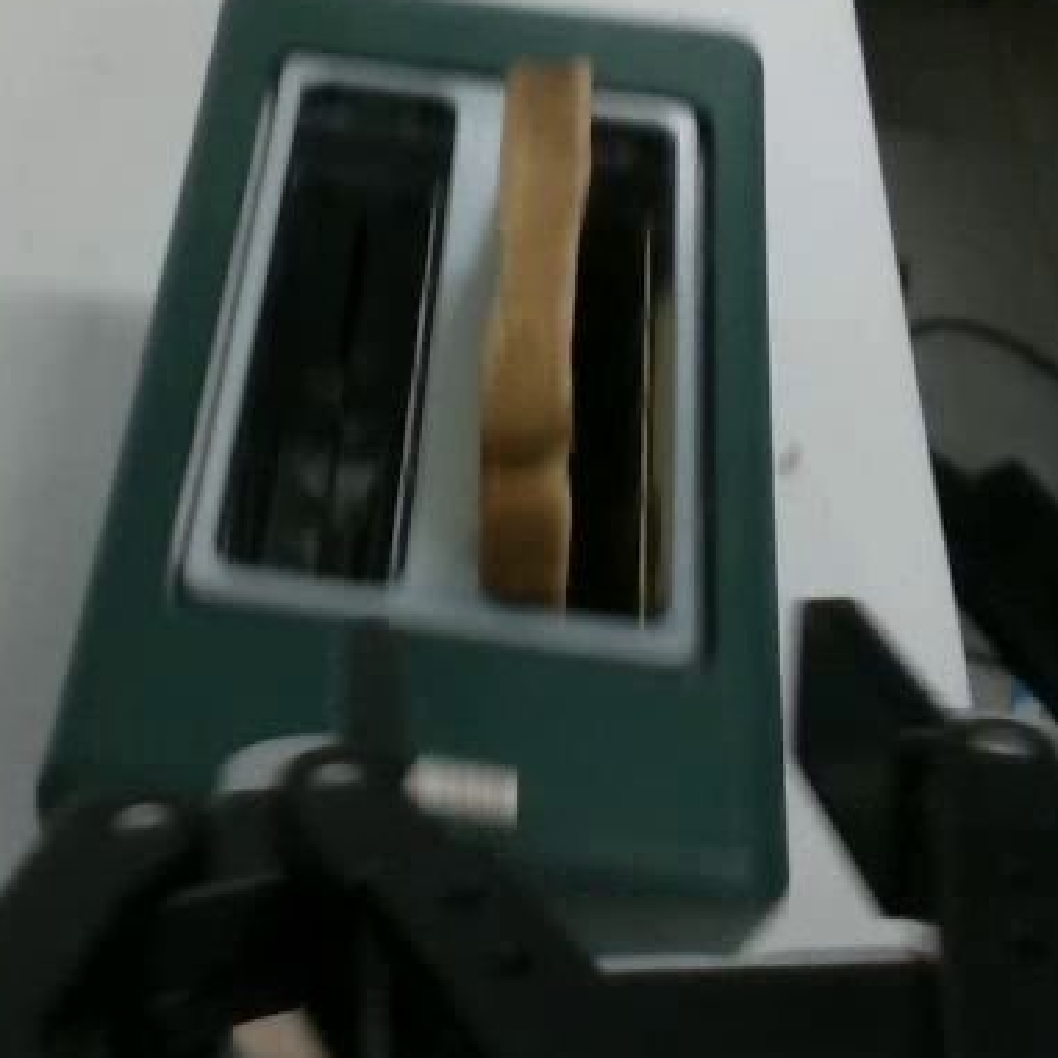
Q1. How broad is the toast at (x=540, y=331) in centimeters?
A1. 1.4 centimetres

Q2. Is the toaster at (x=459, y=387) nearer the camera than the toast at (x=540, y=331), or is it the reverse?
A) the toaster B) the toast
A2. B) the toast

